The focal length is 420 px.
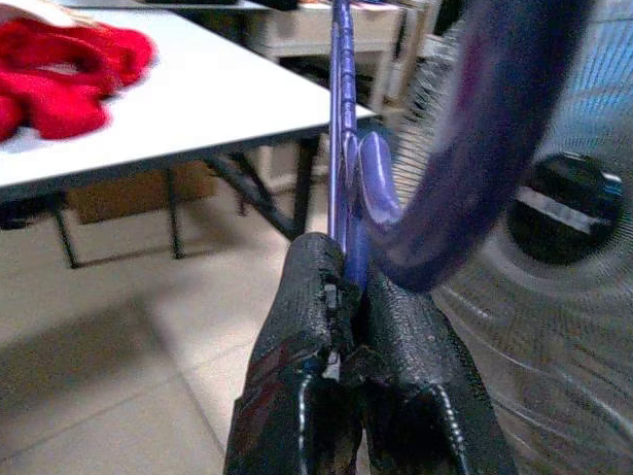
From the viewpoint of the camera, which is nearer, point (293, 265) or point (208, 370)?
point (293, 265)

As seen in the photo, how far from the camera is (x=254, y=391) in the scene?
5.9 cm

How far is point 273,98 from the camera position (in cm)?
56.2

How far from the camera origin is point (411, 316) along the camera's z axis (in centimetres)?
6.5

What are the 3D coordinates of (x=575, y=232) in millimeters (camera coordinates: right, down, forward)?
(203, -4, 325)

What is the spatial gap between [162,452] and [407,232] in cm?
93.4

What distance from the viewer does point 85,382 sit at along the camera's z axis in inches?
35.88

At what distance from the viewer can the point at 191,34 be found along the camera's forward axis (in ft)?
2.580

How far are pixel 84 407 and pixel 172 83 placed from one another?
70.5cm

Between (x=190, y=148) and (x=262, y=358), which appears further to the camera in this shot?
(x=190, y=148)

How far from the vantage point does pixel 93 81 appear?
46.3 centimetres

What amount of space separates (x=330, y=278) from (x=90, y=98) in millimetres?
452

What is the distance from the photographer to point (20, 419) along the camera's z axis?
2.771ft

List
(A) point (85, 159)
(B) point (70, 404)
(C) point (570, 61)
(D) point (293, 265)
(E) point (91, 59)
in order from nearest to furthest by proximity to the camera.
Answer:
(C) point (570, 61) → (D) point (293, 265) → (A) point (85, 159) → (E) point (91, 59) → (B) point (70, 404)

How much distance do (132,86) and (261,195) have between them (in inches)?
10.02

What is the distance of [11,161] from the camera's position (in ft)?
1.179

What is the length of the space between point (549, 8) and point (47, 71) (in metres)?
0.531

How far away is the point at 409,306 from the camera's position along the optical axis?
67 millimetres

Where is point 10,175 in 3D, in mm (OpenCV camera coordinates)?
(-251, -51, 341)

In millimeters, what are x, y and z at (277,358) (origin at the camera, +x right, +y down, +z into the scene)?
(-6, 17, 60)

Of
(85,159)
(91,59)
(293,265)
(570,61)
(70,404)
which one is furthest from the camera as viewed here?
(70,404)

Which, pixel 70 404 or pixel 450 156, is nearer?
pixel 450 156

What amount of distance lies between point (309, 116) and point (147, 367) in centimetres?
73.0
